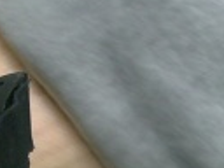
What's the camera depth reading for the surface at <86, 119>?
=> The depth is 13.9 cm.
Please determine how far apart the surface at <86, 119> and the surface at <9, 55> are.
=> Best guess: 4.0 cm.
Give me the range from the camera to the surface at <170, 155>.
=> That's 13.5 cm.
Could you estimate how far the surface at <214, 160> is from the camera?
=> Maybe 11.9 cm.
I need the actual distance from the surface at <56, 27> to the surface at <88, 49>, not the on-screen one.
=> roughly 1.7 cm
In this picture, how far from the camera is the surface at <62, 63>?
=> Looks like 14.9 cm.
